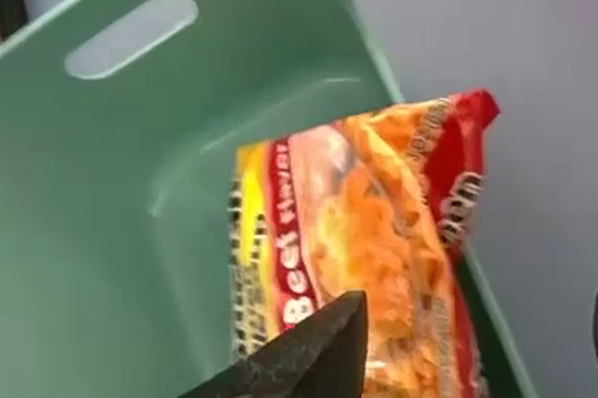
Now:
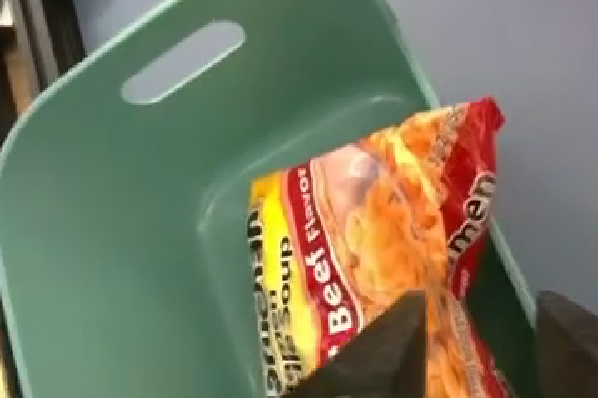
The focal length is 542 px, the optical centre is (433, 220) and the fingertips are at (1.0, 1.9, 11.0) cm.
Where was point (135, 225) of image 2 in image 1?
[85, 204]
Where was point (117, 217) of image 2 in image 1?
[64, 195]
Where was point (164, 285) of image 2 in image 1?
[116, 267]
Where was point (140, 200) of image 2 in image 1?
[90, 178]
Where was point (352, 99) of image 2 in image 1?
[312, 77]
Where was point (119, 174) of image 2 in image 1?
[65, 150]
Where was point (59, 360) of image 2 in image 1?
out of view
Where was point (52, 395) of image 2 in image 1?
out of view
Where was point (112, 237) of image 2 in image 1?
[59, 216]
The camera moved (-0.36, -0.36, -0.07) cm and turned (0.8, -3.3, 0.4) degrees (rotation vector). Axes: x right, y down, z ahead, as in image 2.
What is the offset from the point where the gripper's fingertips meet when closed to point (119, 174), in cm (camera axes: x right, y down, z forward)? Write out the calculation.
Same point in image 1: (65, 150)
Lens distortion: small, but the shift is too small to rely on once the turn is undone
Depth by eye ≈ 20.0 cm
Right of the camera = (x - centre x) × depth / focal length = (119 - 433) × 20.0 / 542 = -11.6 cm
Down from the camera = (y - centre y) × depth / focal length = (174 - 220) × 20.0 / 542 = -1.7 cm
From the fingertips = (right, down, depth) - fingertips = (-11.6, -1.7, 20.0) - (1.0, 1.9, 11.0) = (-12.6, -3.6, 9.0) cm
Is that point where the fingertips would close? no
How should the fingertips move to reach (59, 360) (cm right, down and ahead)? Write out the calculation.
Same point in image 1: out of view, so can't triangulate
Depth by eye ≈ 16.8 cm
Right of the camera ≈ -11.8 cm
Down from the camera ≈ 4.4 cm
From the fingertips = (right, down, depth) - fingertips = (-11.8, 4.4, 16.8) - (1.0, 1.9, 11.0) = (-12.8, 2.5, 5.8) cm
Is that point where the fingertips would close? no
